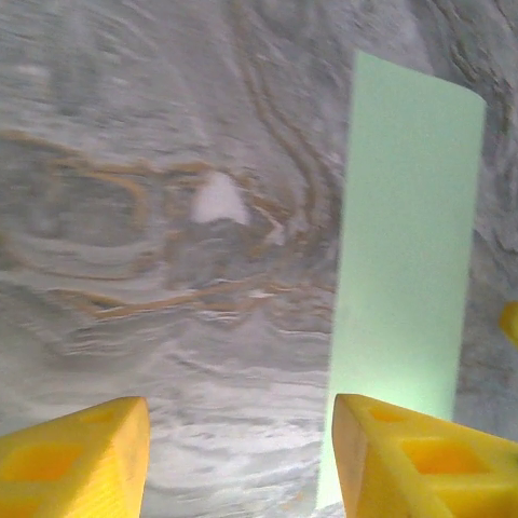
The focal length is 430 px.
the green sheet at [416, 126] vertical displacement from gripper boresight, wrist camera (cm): up 4
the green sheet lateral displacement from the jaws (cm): right 8
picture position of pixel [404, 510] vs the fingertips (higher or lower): lower
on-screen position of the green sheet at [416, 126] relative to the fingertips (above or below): above
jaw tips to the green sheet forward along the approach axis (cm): 14
